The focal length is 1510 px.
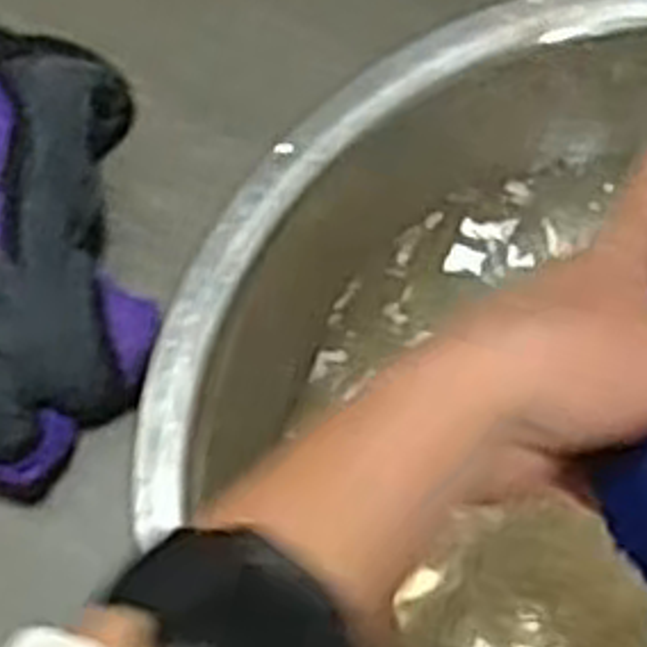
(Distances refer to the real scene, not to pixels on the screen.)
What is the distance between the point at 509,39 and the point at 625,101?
6.8 centimetres

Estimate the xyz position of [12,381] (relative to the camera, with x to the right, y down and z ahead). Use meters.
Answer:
(-0.108, 0.020, 0.525)

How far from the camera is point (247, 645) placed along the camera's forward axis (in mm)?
298

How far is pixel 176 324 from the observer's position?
478mm

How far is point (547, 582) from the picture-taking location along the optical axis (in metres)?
0.506

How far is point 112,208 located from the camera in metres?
0.589

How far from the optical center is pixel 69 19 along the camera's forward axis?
622 millimetres

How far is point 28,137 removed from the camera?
556mm

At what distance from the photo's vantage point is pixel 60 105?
559 mm

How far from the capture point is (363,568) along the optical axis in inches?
12.59

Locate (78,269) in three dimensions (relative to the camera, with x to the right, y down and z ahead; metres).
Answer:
(-0.085, -0.018, 0.531)

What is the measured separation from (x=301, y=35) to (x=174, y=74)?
5.3cm

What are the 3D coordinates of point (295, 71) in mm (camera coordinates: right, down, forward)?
(-11, -99, 614)

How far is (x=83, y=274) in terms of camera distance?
0.532 metres
